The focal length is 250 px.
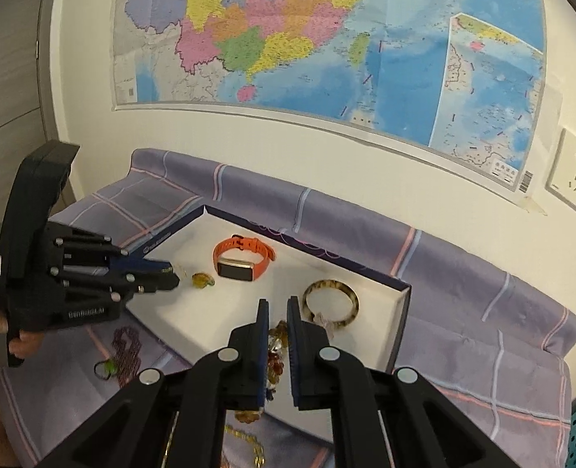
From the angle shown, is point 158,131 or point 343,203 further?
point 158,131

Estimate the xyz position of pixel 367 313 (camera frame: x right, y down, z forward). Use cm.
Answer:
(8.8, 8.6, 25.8)

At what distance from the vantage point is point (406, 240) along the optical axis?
31.8cm

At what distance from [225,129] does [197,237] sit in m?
0.206

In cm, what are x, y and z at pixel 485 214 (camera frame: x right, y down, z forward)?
(26.2, -2.9, 25.9)

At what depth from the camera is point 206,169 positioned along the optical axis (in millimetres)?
444

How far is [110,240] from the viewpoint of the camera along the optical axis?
0.197m

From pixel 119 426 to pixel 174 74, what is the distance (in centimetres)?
54.6

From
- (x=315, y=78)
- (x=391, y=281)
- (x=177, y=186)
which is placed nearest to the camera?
(x=391, y=281)

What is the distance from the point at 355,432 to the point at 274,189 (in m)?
0.369

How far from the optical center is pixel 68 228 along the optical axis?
168mm

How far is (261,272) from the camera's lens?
0.945 ft

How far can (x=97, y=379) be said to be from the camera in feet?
0.523

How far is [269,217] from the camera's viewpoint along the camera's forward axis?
412 millimetres

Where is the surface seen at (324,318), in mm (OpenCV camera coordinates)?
(38, 86, 246)

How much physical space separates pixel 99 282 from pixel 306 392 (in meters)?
0.157

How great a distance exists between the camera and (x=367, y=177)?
33.0 centimetres

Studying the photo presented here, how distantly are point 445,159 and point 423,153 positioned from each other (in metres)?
0.029

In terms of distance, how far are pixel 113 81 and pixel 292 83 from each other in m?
0.583

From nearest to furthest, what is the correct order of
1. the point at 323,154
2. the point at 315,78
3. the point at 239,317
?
the point at 239,317, the point at 315,78, the point at 323,154

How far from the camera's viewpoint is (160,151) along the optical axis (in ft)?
1.654

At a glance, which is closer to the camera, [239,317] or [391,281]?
[239,317]

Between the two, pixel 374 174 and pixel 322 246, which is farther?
pixel 322 246
